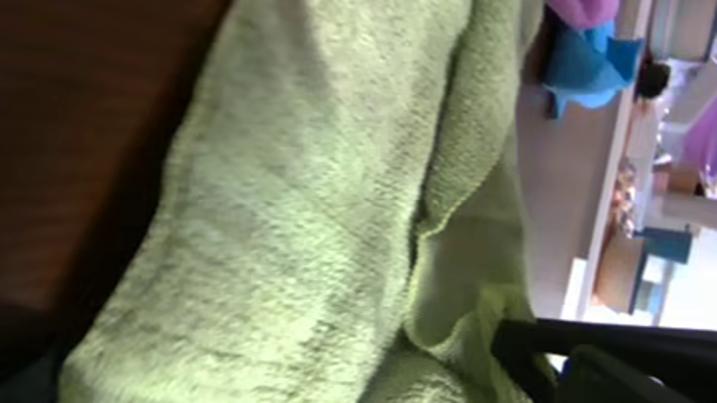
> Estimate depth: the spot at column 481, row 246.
0.236m from the camera.
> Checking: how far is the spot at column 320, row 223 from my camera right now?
The depth is 0.157m.
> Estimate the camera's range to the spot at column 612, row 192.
Its depth is about 1.121m.
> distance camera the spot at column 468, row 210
Close to 0.234m.
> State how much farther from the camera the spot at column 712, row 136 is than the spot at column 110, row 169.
1.405m farther.
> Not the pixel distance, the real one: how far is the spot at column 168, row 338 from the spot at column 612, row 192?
They're about 1.150m apart.
